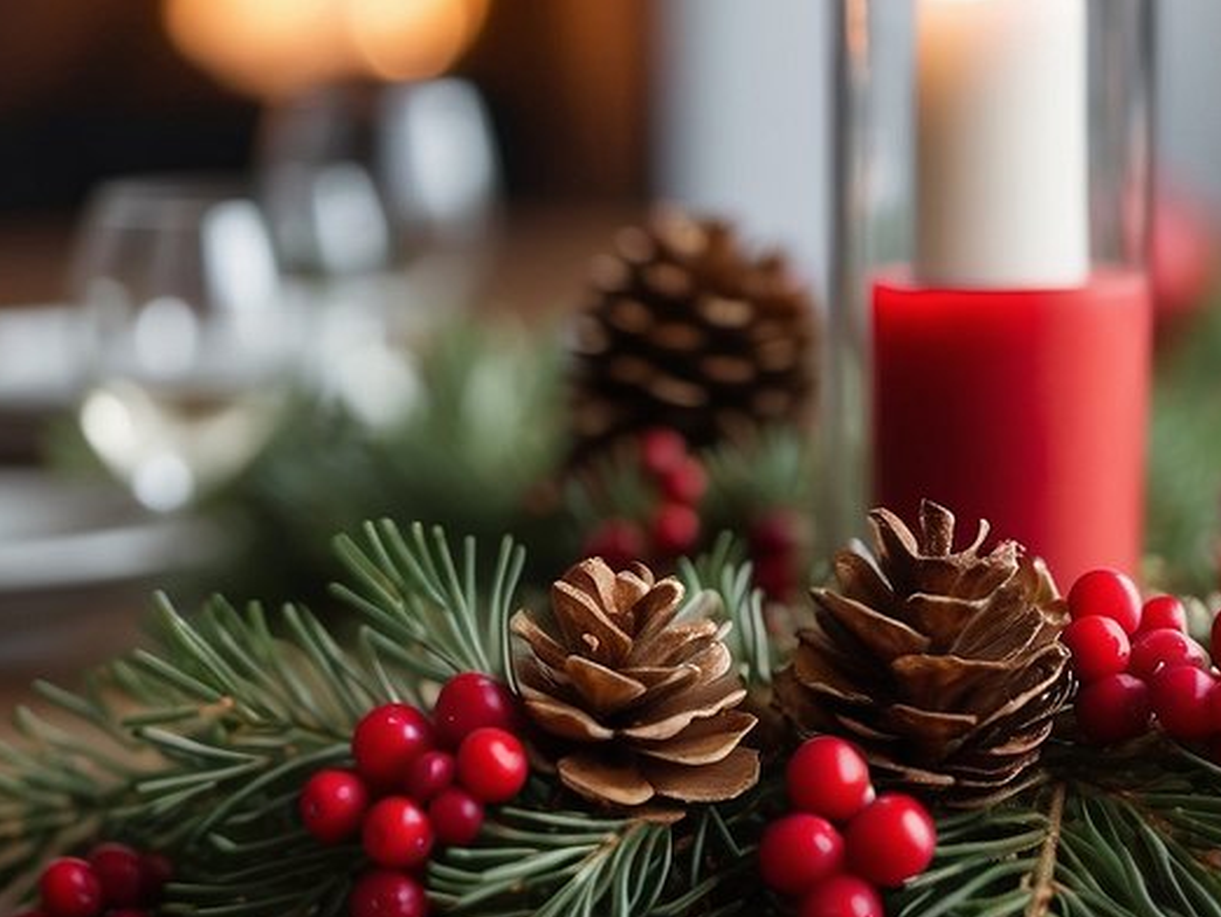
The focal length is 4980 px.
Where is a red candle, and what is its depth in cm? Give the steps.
Position in the image: (1018, 410)
Endpoints: (871, 305), (1140, 499)
Apparent span = √((1140 - 871)² + (499 - 305)²) = 332 px
Physical span ≈ 9.6 cm
Distance from the camera = focal length · physical span / apparent span = 4980 · 9.6 / 332 = 144.0 cm
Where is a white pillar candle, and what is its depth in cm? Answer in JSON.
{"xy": [997, 113], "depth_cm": 143.5}
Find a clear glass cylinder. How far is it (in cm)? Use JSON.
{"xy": [990, 183], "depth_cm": 143.6}
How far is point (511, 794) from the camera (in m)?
1.296
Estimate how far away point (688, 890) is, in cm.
129.8
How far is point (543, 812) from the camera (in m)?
1.293
